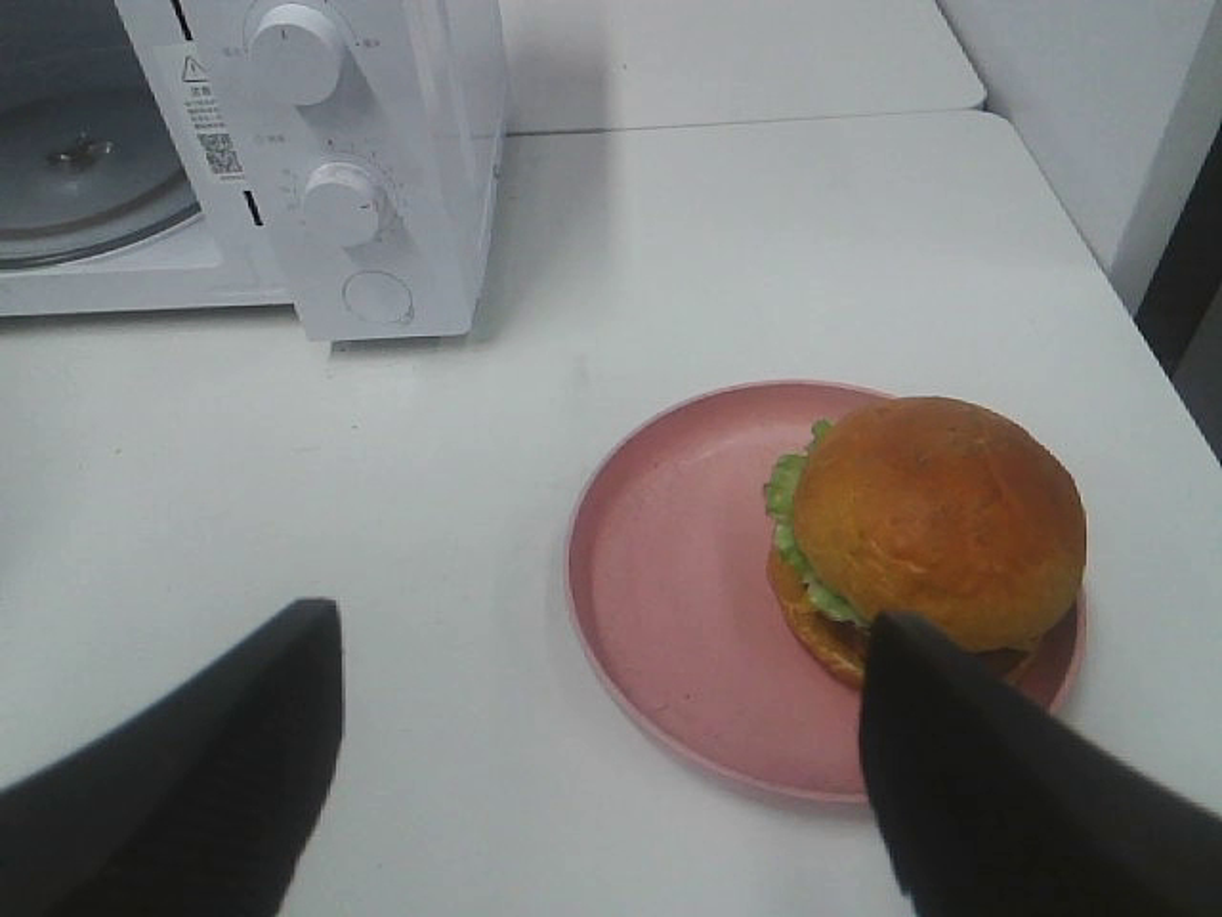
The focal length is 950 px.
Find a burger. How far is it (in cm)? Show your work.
Location: (936, 526)
Endpoints: (774, 550), (1084, 527)
Apparent size = sqrt((1084 - 774)^2 + (550 - 527)^2) = 311 px
Physical size: about 10.7 cm
Depth = focal length * physical size / apparent size = 950 * 10.7 / 311 = 32.7 cm
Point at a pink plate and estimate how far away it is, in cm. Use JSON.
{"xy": [669, 595], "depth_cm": 41.2}
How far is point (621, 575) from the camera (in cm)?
41.9
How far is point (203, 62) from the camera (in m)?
0.406
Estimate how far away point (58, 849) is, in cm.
6.4
